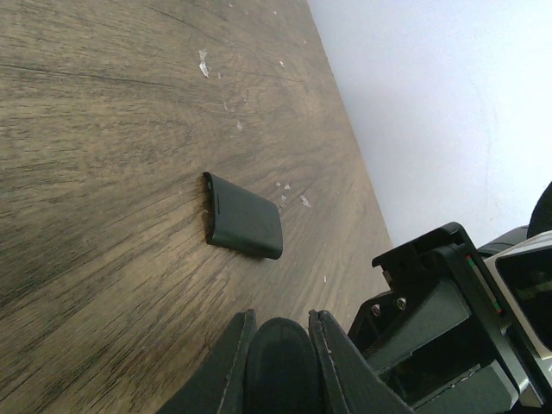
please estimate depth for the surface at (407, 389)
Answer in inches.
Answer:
5.7 in
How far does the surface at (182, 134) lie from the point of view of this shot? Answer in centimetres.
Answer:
17.4 cm
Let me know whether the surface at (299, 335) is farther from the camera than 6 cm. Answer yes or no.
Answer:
yes
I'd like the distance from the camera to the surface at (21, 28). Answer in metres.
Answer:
0.112 m
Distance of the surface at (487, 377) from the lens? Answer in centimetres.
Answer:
14.4 cm
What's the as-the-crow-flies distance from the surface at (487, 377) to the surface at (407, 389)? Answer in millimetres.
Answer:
35 mm
